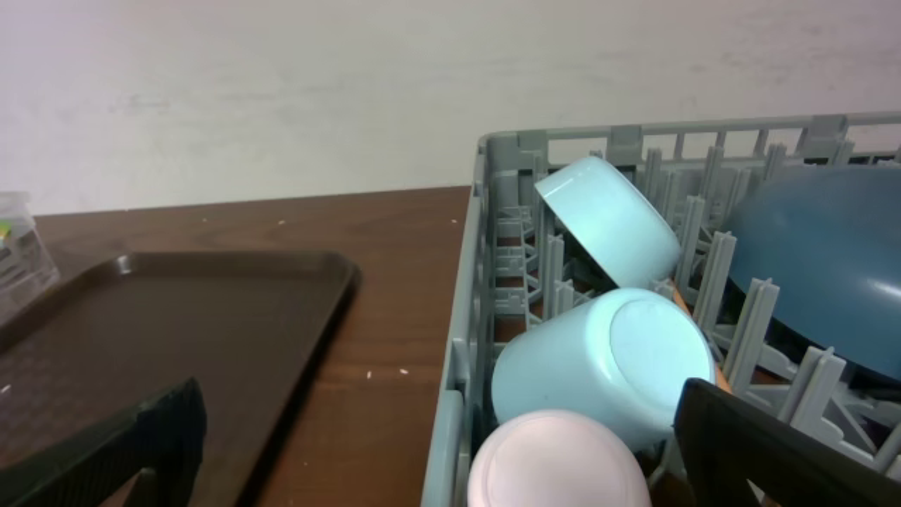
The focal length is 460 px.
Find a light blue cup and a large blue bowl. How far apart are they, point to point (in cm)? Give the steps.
Light blue cup: at (601, 209), depth ≈ 29.0 cm
Large blue bowl: at (814, 226), depth ≈ 26.3 cm
Offset across the image ≈ 11.6 cm
Depth offset = 29.0 - 26.3 = 2.7 cm
Distance = √(offset across the image² + depth offset²) = √(11.6² + 2.7²) = 11.9 cm
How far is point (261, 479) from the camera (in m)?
0.27
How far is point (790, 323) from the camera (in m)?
0.25
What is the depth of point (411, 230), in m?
0.53
